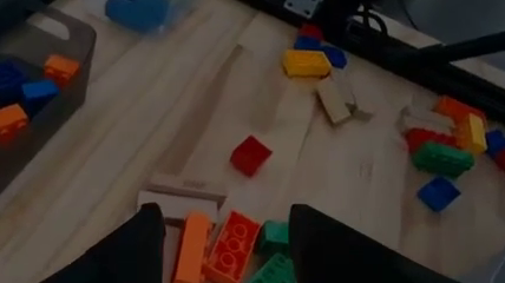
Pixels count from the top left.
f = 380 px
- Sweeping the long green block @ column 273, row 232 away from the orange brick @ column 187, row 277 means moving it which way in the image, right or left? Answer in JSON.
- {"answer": "right"}
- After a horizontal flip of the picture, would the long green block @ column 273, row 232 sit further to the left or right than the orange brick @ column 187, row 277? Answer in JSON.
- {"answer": "left"}
